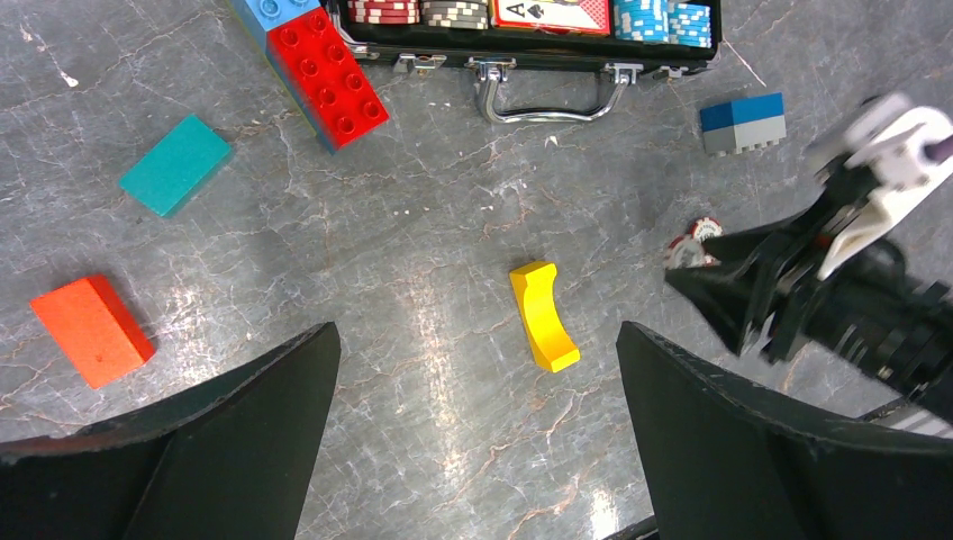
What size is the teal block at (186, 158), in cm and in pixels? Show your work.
True span: about 4.9 cm
Edges: (141, 202), (213, 133)
Span in the image = sqrt((213 - 141)^2 + (202 - 133)^2) = 100 px
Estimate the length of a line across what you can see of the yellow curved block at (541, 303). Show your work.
True span: about 7.9 cm
Edges: (530, 264), (560, 369)
Span in the image = sqrt((560 - 530)^2 + (369 - 264)^2) = 109 px
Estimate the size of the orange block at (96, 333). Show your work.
True span: about 5.0 cm
Edges: (64, 286), (124, 373)
Span in the image = sqrt((124 - 64)^2 + (373 - 286)^2) = 106 px
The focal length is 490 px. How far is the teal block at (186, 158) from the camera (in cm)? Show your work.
Depth = focal length * true span / span in the image = 490 * 4.9 / 100 = 24.0 cm
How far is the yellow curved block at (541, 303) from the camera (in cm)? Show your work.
Depth = focal length * true span / span in the image = 490 * 7.9 / 109 = 35.5 cm
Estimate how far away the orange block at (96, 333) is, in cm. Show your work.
Depth = focal length * true span / span in the image = 490 * 5.0 / 106 = 23.1 cm
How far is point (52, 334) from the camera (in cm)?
22.9
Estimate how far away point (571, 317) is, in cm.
38.0
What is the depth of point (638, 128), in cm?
39.4
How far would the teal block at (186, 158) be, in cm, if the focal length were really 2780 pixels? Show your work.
Depth = focal length * true span / span in the image = 2780 * 4.9 / 100 = 136.2 cm
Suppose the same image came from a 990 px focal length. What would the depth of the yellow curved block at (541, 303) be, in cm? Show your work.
Depth = focal length * true span / span in the image = 990 * 7.9 / 109 = 71.8 cm
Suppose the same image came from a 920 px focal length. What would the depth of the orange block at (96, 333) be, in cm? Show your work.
Depth = focal length * true span / span in the image = 920 * 5.0 / 106 = 43.4 cm
